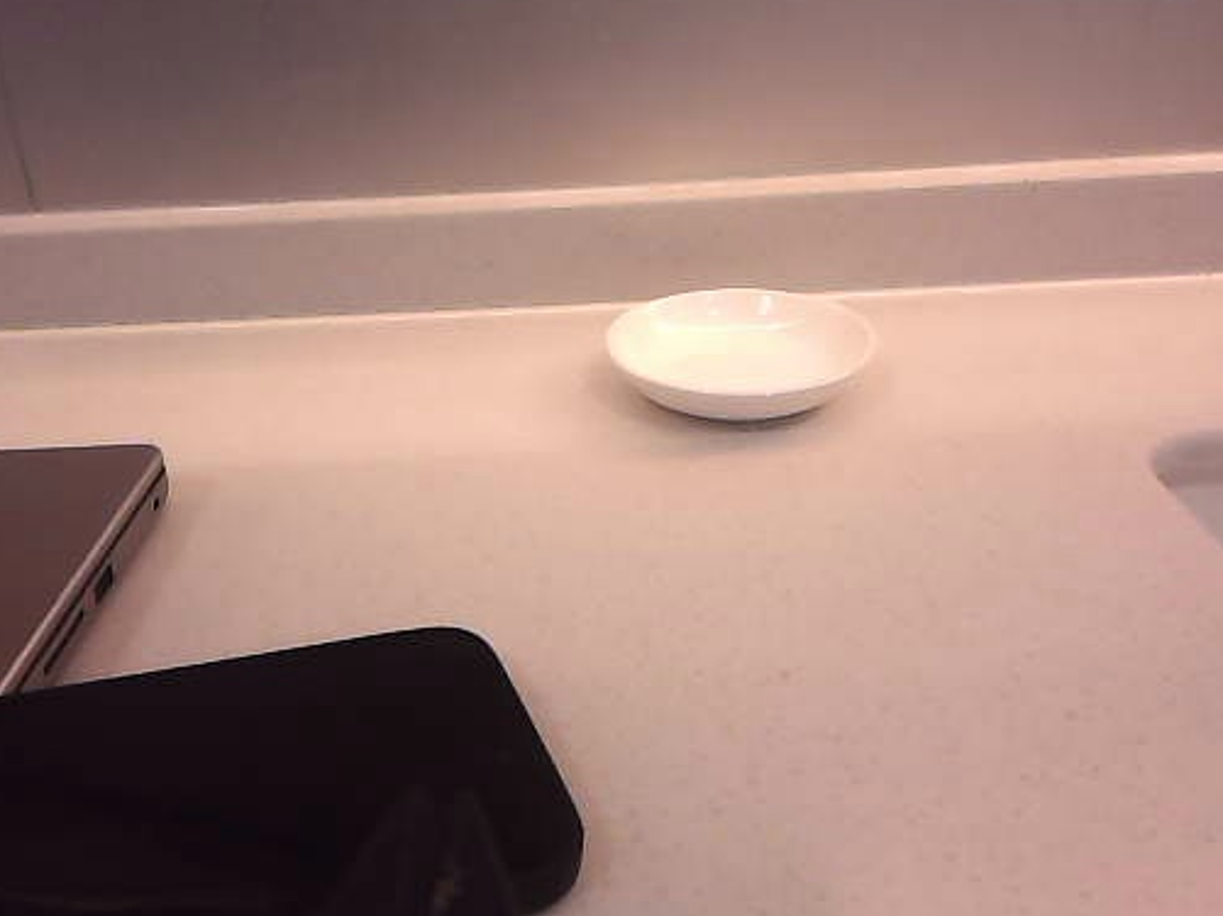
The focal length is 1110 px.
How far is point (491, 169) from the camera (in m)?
0.507
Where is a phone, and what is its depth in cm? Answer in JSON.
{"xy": [155, 807], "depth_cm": 23.2}
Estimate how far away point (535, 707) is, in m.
0.268
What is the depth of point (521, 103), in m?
0.495
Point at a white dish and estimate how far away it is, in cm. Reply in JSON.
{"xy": [740, 350], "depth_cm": 44.2}
